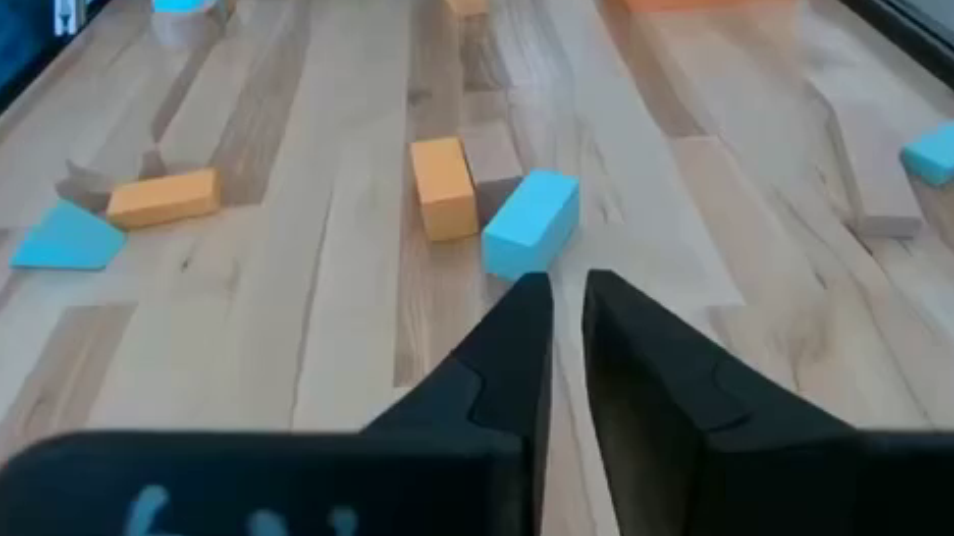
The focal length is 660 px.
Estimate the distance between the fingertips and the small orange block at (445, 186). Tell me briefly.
265 mm.
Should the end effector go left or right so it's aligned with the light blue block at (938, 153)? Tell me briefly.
Right, judging by the image.
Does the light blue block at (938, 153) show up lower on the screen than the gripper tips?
No.
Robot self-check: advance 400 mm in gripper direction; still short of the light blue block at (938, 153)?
No
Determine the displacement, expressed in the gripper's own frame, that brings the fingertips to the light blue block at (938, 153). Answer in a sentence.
The gripper should go 254 mm right, 65 mm down and 287 mm forward.
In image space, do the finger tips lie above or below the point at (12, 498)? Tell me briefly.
In the photo, the finger tips are above the point at (12, 498).
